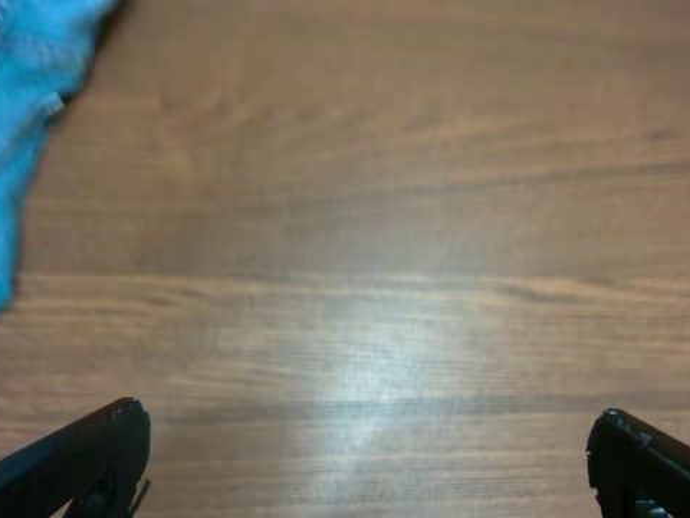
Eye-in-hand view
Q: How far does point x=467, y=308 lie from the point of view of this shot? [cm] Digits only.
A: 27.8
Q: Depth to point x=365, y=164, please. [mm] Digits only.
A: 306
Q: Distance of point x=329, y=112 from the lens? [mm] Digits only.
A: 318
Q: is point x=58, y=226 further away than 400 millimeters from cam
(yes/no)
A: no
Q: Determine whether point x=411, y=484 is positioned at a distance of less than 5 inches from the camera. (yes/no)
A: no
